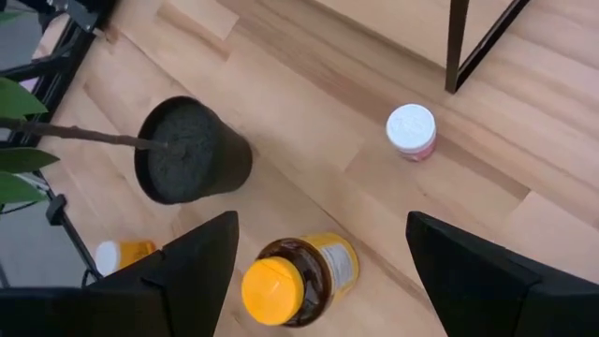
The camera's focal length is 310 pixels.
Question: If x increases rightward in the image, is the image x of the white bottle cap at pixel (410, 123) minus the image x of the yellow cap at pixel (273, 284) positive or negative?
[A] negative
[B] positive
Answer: B

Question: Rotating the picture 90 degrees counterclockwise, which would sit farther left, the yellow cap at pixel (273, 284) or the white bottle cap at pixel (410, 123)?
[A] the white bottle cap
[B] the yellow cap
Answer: A

